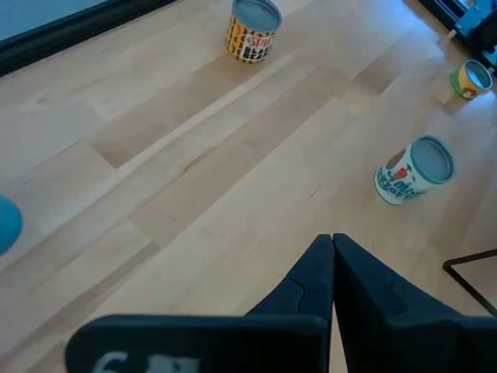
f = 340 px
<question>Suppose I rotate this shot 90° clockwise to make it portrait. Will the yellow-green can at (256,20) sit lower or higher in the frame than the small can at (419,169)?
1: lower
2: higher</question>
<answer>2</answer>
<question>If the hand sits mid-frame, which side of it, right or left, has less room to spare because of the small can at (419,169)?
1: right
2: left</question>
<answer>1</answer>
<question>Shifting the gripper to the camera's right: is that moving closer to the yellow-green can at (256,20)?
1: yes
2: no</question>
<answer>2</answer>
